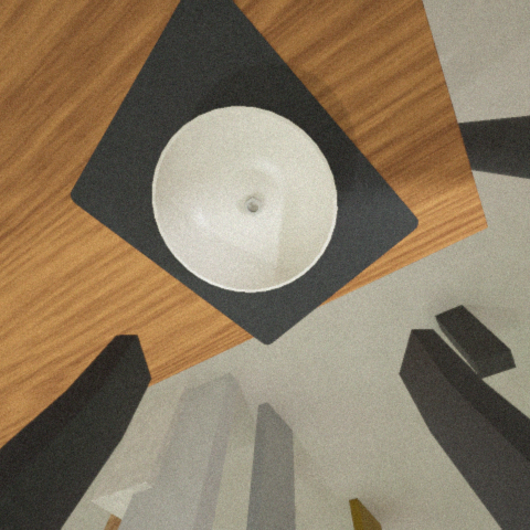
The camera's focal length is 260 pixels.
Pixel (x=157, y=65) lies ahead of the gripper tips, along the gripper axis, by 9.9 inches.
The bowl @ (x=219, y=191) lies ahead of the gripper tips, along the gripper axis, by 9.6 inches.
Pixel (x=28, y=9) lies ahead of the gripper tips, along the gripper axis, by 10.2 inches.
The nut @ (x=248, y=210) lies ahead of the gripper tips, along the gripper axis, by 9.2 inches.
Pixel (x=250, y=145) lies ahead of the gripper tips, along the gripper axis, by 9.2 inches.
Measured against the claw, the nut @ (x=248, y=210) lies left.
